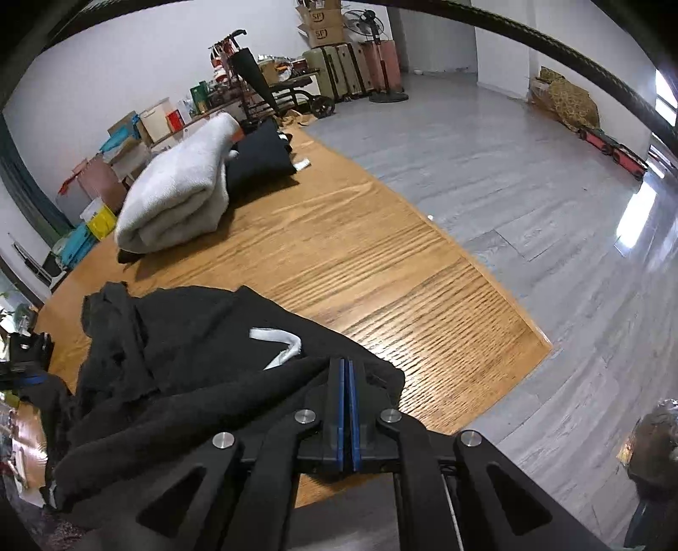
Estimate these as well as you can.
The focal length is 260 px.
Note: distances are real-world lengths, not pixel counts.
> Say how far pixel (142, 396) is from pixel (414, 108).
93.8 in
> How far from pixel (300, 268) is the white neck label at pixel (286, 336)?
3.3 in
> Camera-to-folded white garment at pixel (178, 198) range?
10.2 in
> Can you tell how far the white neck label at pixel (286, 336) is from the camera?
7.6 in
> Are the camera and pixel (330, 86) less than 37 in apart?
No
